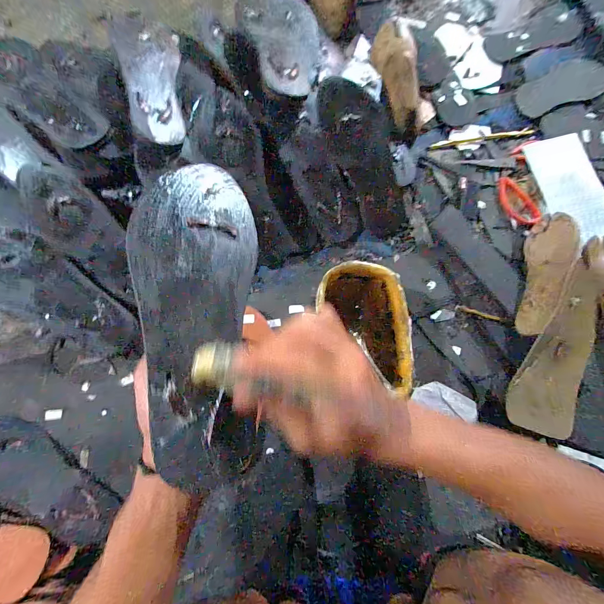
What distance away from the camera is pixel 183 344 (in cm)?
22.3

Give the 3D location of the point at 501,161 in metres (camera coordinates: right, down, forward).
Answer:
(0.369, -0.260, 0.567)

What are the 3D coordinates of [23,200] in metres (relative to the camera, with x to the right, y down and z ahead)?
(-0.383, -0.139, 0.421)

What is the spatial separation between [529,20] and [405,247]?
0.570 meters

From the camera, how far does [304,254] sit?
520 mm

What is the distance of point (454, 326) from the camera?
0.515 meters

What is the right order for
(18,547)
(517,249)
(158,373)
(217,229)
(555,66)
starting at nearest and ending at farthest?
(158,373)
(217,229)
(18,547)
(517,249)
(555,66)

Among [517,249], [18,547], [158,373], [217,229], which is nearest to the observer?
[158,373]

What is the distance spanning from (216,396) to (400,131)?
53.0 cm

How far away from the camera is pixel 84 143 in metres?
0.414

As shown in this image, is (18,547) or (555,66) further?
(555,66)

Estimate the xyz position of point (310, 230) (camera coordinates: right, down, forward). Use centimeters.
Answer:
(1.5, -12.0, 51.3)

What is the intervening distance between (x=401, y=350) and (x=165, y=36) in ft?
1.994

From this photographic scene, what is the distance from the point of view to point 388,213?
539 mm

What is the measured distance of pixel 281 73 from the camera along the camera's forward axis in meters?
0.442

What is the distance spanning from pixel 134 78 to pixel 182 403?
46.0cm

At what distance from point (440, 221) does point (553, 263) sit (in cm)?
18.5

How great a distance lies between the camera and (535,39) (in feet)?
2.031

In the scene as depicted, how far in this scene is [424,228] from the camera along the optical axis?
54.1cm

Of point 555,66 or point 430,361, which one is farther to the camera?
point 555,66

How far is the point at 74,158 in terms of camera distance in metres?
0.415

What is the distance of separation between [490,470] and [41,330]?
63.0 centimetres
